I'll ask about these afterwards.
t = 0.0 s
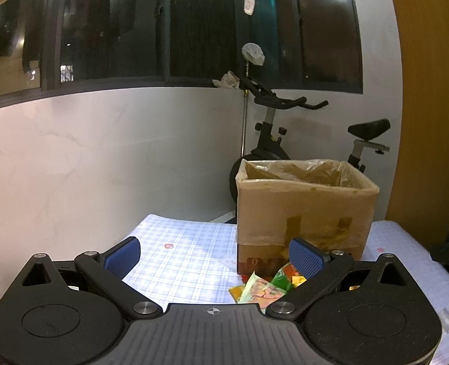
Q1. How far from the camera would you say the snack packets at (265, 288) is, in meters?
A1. 0.35

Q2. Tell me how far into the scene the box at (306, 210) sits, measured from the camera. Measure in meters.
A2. 0.41

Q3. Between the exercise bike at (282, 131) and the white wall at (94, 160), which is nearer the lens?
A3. white wall

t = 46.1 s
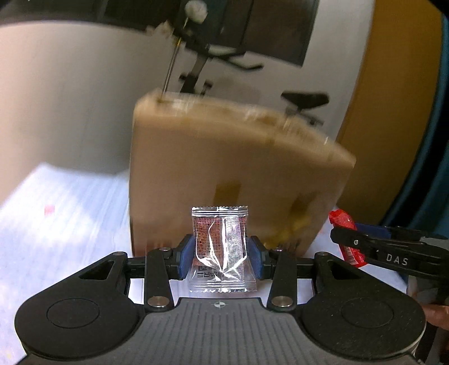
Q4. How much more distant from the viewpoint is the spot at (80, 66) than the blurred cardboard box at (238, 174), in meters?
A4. 0.48

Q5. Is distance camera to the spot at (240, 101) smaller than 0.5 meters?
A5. No

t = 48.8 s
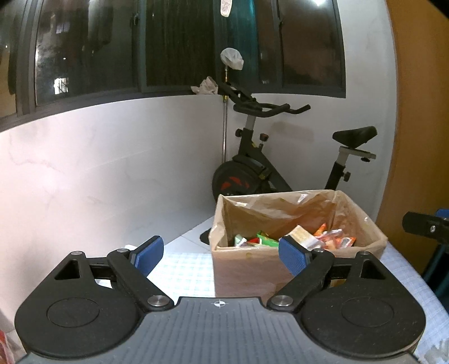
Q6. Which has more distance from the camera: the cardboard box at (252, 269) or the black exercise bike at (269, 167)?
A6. black exercise bike

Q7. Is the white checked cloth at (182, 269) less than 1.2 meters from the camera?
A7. Yes

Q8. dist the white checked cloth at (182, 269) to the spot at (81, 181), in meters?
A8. 0.67

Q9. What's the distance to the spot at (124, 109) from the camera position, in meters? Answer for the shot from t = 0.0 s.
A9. 1.05

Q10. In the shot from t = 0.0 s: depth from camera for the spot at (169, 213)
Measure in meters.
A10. 1.40

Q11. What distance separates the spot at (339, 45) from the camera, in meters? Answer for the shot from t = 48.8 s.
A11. 0.91

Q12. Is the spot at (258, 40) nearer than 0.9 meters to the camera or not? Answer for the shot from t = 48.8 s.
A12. No

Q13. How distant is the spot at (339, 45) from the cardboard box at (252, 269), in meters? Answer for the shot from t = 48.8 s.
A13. 1.36

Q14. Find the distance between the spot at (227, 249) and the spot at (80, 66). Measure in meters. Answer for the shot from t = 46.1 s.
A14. 1.08

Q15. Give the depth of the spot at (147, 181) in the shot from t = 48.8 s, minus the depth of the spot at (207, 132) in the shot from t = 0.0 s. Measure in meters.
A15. -0.36

